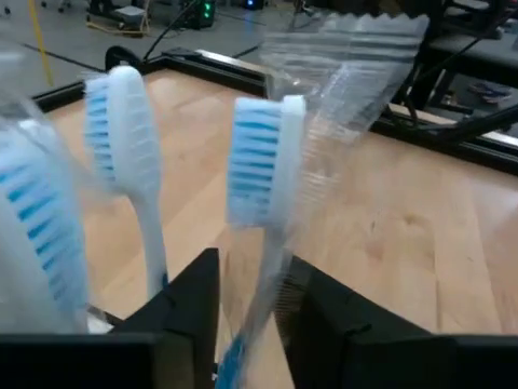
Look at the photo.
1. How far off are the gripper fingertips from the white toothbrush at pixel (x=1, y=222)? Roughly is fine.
Approximately 0.07 m.
